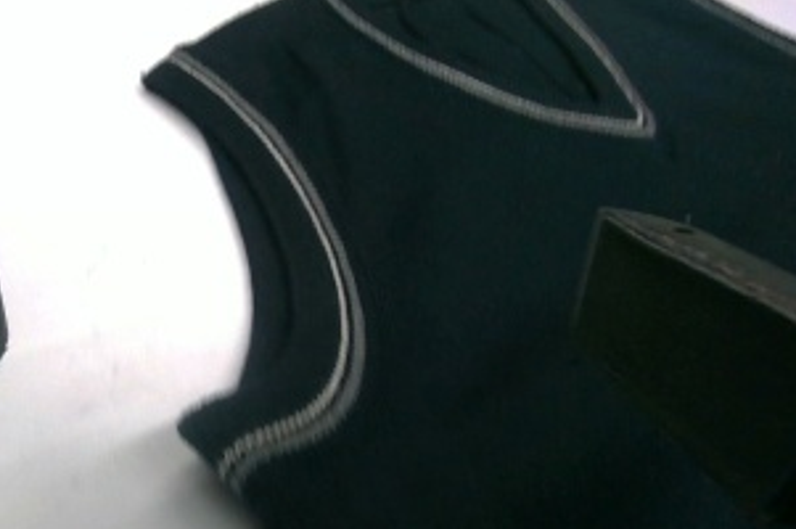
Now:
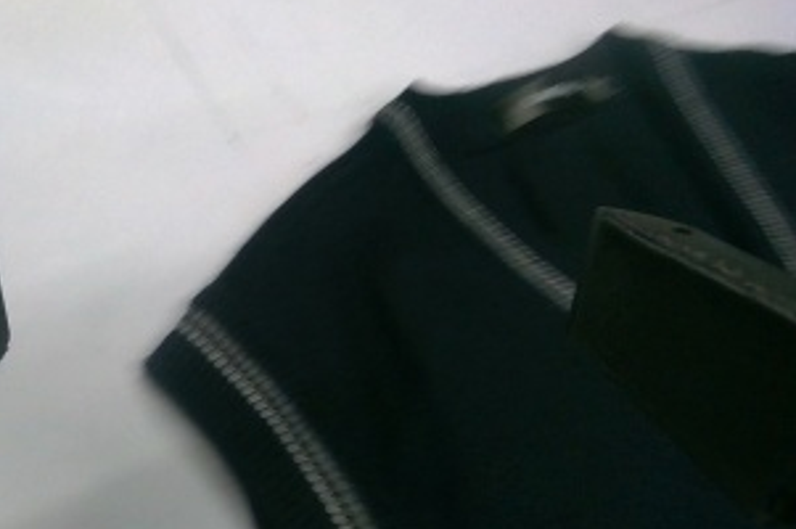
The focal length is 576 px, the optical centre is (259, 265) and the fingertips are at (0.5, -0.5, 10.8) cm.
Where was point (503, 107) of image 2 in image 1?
out of view
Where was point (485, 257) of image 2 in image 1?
[394, 59]
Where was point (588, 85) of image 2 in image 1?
out of view
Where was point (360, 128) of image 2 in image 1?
out of view
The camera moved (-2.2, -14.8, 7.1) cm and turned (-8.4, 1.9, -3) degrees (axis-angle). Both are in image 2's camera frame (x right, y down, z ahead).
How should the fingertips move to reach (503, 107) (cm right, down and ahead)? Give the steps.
Same point in image 1: out of view, so can't triangulate
Depth by eye ≈ 23.1 cm
Right of the camera = (x − centre x) × depth ÷ focal length = (503 − 259) × 23.1 ÷ 576 = 9.8 cm
Down from the camera = (y − centre y) × depth ÷ focal length = (107 − 265) × 23.1 ÷ 576 = -6.3 cm
From the fingertips = (right, down, depth) − fingertips = (9.8, -6.3, 23.1) − (0.5, -0.5, 10.8) = (9.3, -5.8, 12.3) cm
Between the fingers? no
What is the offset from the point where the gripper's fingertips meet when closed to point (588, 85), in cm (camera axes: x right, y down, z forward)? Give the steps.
Same point in image 1: out of view, so can't triangulate
Depth by eye ≈ 24.9 cm
Right of the camera ≈ 14.4 cm
Down from the camera ≈ -7.8 cm
From the fingertips = (right, down, depth) − fingertips = (14.4, -7.8, 24.9) − (0.5, -0.5, 10.8) = (13.9, -7.3, 14.1) cm
Between the fingers? no
